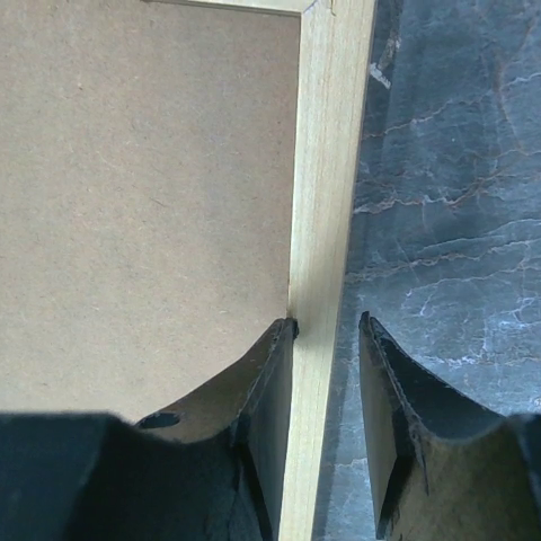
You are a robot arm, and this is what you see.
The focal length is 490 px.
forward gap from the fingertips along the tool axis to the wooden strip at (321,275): 1 cm.
